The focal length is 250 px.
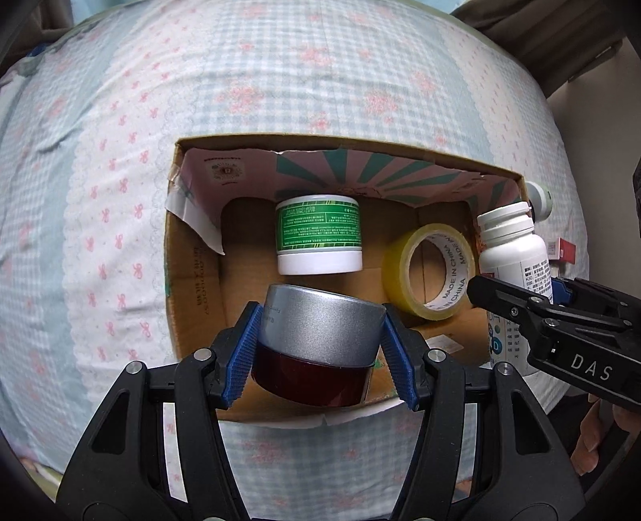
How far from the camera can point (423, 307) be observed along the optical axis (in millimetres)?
211

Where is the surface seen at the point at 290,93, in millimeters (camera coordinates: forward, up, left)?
(244, 175, 36)

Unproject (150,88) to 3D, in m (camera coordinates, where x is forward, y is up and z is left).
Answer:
(0.207, 0.198, 0.217)

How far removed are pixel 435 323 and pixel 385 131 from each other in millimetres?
225

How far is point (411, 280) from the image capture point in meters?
0.253

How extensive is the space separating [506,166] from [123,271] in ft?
1.795

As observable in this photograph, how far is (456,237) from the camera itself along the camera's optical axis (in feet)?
0.733

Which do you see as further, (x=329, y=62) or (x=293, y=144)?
(x=329, y=62)

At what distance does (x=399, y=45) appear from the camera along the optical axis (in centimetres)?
29.1

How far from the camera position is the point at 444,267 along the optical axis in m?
0.262

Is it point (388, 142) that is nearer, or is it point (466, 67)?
point (388, 142)

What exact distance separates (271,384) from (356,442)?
0.235 meters

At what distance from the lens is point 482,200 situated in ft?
0.818

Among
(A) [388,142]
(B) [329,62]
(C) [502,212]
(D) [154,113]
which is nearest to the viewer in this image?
(C) [502,212]

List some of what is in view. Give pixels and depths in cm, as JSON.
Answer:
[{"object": "open cardboard box", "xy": [192, 289], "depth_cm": 14.2}, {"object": "green-labelled white jar", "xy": [318, 237], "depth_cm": 17.1}]

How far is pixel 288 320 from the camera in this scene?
0.078 metres

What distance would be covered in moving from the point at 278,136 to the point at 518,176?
0.238 m

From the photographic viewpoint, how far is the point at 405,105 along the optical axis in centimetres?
27.7
